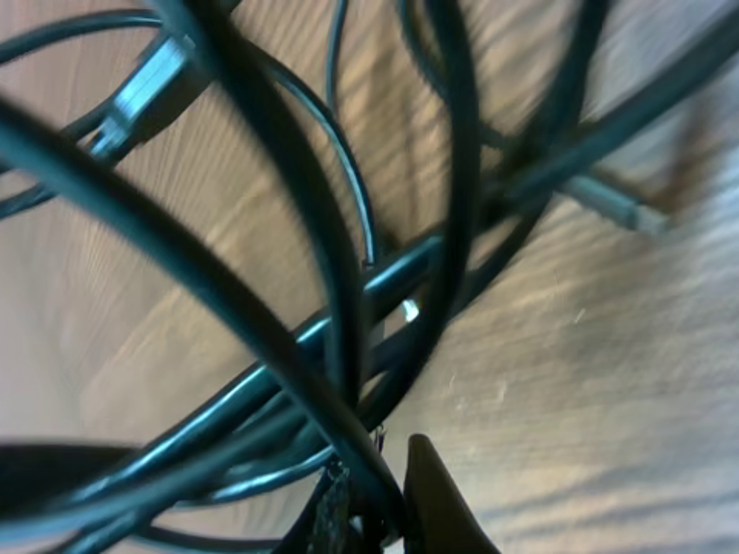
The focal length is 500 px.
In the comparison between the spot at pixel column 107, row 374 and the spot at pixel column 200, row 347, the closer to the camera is the spot at pixel column 200, row 347.
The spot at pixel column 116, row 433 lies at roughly 0.628 m from the camera.
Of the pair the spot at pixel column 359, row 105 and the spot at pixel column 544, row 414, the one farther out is the spot at pixel column 359, row 105.
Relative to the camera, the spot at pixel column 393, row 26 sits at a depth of 0.172 m.
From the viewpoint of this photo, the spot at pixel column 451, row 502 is 0.065 m away.
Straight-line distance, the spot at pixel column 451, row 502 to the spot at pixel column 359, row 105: 0.161 m.
